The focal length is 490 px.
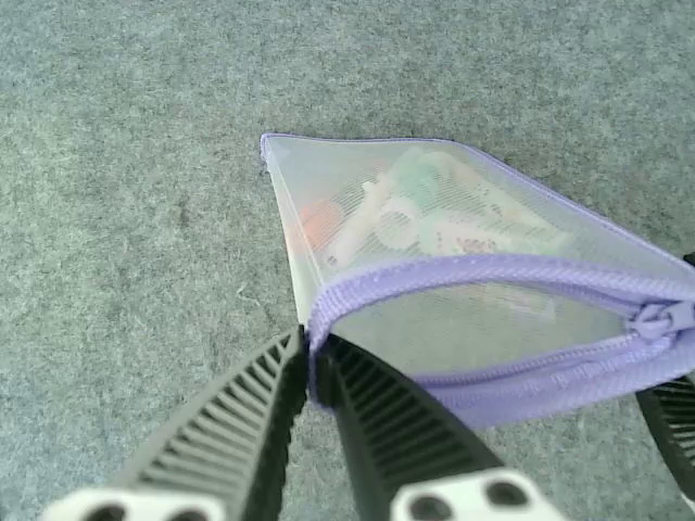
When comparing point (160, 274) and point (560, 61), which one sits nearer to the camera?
point (160, 274)

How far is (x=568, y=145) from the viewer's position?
0.322 m

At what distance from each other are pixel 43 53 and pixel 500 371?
0.340m

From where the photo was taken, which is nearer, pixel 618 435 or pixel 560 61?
pixel 618 435

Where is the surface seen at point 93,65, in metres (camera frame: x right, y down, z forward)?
(-0.161, -0.125, 0.316)

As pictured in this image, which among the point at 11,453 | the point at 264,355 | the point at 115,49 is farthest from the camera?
the point at 115,49

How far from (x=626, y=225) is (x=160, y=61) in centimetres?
31.8

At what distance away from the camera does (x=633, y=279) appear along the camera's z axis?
4.85 inches

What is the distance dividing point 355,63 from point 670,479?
1.074 ft

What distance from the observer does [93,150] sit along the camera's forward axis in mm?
308

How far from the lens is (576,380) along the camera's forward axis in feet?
0.417

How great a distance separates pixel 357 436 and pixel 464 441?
0.020 m

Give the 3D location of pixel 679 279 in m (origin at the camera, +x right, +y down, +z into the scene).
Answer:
(0.088, 0.005, 0.130)

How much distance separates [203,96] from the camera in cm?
31.6

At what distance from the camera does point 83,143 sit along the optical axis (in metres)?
0.309

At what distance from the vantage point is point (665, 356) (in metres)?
0.128

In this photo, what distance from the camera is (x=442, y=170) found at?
28.3cm

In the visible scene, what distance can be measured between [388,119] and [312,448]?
21.0 centimetres

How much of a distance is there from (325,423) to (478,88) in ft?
0.771

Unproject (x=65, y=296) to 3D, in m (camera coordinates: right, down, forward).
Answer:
(-0.168, 0.022, 0.296)

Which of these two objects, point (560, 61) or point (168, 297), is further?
point (560, 61)

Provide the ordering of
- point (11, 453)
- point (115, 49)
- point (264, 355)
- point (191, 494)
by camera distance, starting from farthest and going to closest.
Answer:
point (115, 49), point (11, 453), point (264, 355), point (191, 494)

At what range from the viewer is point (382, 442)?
0.296 ft
